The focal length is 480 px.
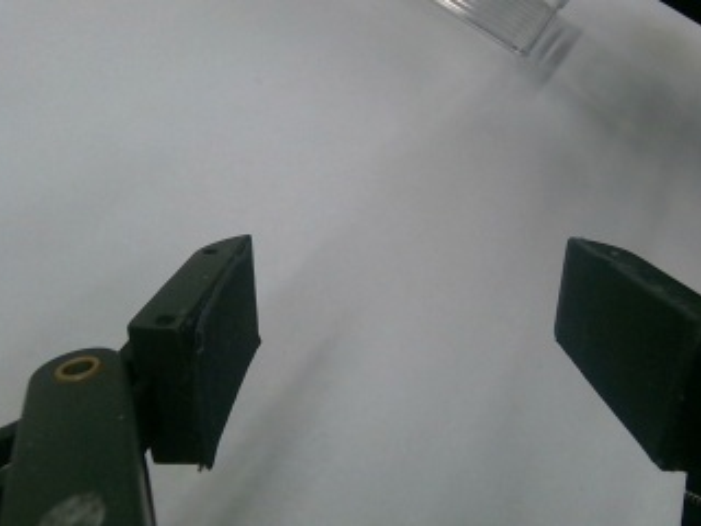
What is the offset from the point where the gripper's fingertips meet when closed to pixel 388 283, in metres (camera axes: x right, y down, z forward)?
(0.004, 0.006, 0.082)

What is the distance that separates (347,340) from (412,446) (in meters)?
0.04

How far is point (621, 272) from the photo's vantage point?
0.09 metres

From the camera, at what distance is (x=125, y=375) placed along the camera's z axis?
0.07 m

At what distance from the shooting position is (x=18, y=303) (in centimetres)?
15.0

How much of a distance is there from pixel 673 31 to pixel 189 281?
0.50 meters

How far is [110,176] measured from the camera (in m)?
0.18

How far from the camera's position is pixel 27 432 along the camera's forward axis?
0.06 meters

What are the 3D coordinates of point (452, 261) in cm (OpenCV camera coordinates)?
(4.5, 0.0, 20.9)

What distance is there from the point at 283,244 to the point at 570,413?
13.1 centimetres

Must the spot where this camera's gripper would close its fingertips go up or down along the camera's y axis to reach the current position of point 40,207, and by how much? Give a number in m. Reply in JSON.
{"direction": "up", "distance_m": 0.022}

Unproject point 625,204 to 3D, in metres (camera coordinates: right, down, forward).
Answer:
(0.157, -0.033, 0.268)

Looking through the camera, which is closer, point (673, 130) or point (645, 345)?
point (645, 345)

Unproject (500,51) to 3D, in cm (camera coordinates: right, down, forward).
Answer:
(10.0, -14.1, 31.4)

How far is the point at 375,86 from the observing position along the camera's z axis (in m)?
0.26

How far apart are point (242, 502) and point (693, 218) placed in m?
0.29

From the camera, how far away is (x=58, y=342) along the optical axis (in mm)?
147

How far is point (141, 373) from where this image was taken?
7.1 cm

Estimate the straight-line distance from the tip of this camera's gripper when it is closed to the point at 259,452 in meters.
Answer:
0.08

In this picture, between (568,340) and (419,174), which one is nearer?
(568,340)

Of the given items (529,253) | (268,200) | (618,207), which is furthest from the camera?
(618,207)

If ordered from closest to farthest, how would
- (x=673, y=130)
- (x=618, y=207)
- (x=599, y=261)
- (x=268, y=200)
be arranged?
1. (x=599, y=261)
2. (x=268, y=200)
3. (x=618, y=207)
4. (x=673, y=130)

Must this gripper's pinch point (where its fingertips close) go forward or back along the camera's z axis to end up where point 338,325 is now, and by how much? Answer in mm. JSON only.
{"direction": "forward", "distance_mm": 66}

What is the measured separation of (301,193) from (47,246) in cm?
9.5

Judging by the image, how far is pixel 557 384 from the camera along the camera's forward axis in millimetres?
191

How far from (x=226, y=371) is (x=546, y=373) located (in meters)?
0.15

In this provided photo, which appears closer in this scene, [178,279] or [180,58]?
[178,279]
